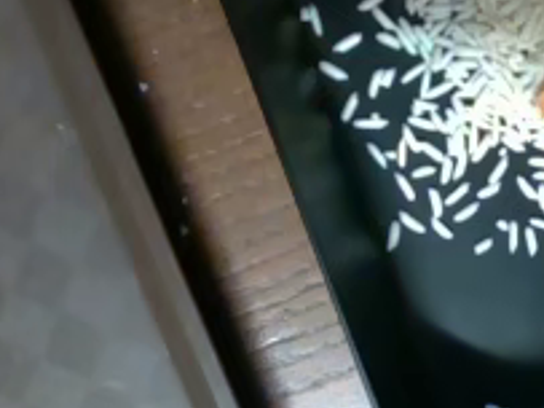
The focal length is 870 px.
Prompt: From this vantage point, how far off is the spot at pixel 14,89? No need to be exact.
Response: About 209 millimeters.

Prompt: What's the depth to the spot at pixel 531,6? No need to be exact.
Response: About 185 millimeters.

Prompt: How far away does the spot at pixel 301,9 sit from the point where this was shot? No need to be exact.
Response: About 196 millimeters.

